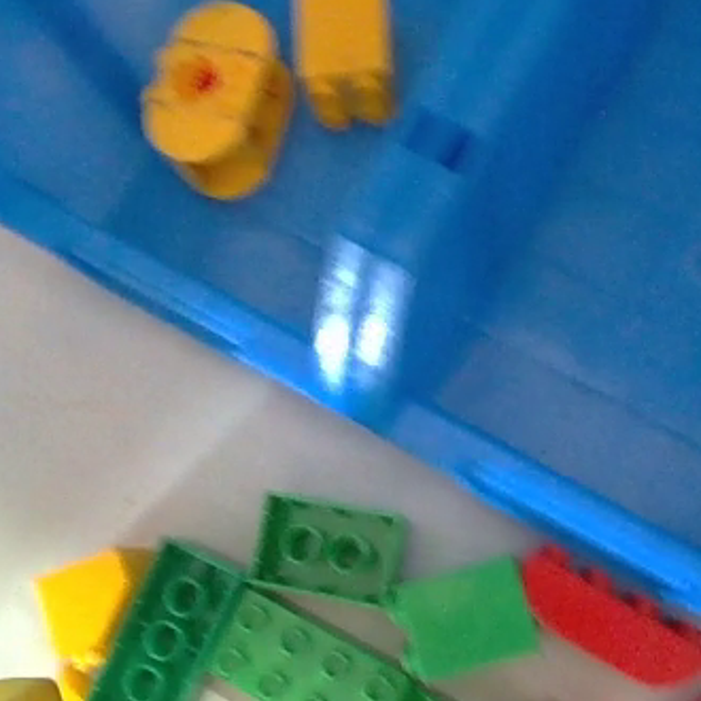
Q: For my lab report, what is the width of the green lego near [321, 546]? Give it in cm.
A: 3.0 cm
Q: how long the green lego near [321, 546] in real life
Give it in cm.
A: 4.8 cm
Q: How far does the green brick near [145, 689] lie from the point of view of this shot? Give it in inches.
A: 11.1 in
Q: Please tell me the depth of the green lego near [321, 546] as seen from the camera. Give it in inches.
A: 11.1 in
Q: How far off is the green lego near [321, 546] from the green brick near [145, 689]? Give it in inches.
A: 3.0 in
